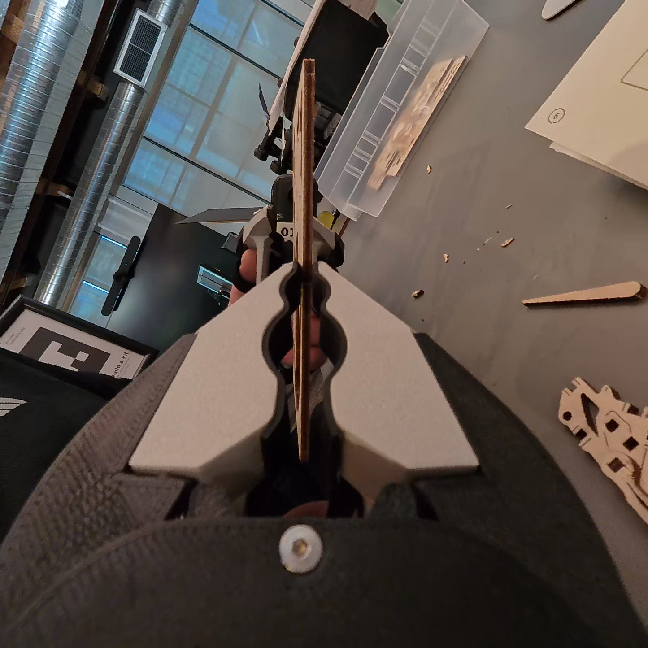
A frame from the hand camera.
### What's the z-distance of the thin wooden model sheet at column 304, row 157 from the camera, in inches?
5.2 inches

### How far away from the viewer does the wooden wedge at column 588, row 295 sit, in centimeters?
15.9 centimeters

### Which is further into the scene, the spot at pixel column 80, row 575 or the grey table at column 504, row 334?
the grey table at column 504, row 334

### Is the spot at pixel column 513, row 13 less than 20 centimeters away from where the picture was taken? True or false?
false

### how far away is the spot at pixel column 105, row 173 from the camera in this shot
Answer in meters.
3.982 meters

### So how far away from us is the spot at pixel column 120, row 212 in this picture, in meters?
4.532 meters

